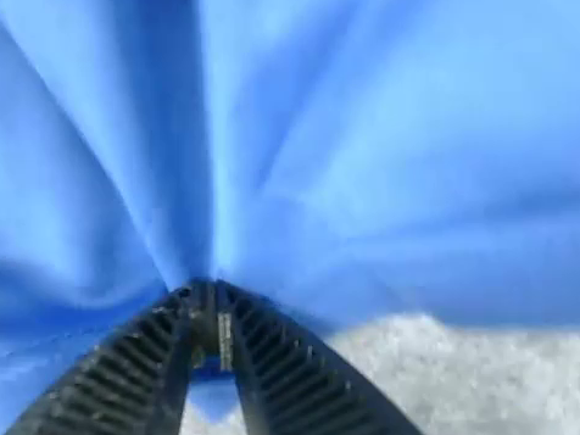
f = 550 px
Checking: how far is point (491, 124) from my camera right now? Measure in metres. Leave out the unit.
0.115
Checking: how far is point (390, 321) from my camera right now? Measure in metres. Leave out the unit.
0.145
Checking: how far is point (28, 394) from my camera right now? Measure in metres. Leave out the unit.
0.148
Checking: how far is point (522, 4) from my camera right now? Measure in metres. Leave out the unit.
0.103
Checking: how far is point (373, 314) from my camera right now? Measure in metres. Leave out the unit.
0.144
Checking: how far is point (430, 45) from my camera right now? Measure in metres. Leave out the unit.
0.110
